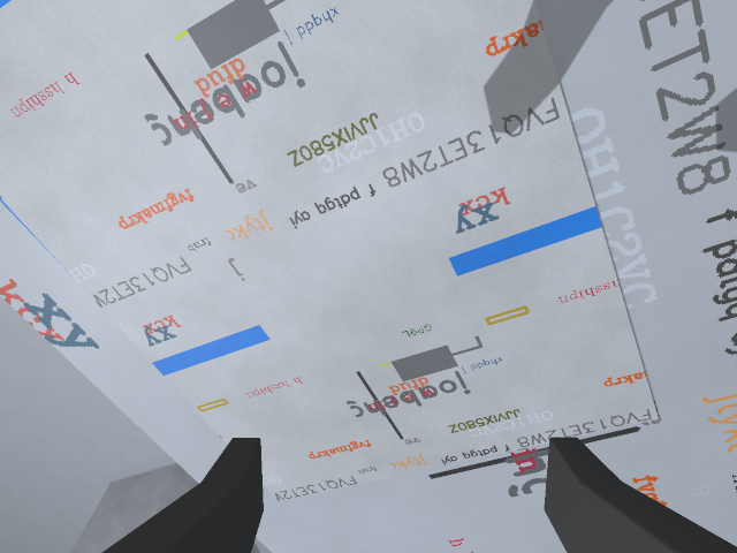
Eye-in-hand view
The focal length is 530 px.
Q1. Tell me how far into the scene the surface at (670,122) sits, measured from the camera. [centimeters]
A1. 17 centimeters

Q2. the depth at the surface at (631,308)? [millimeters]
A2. 214 millimeters

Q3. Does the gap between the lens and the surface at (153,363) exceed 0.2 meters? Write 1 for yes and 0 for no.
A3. 1

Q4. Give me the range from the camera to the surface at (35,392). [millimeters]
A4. 1724 millimeters

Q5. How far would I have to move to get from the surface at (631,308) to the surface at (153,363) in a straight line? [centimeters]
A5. 22 centimeters

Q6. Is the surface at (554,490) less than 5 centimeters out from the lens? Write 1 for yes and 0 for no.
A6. 0

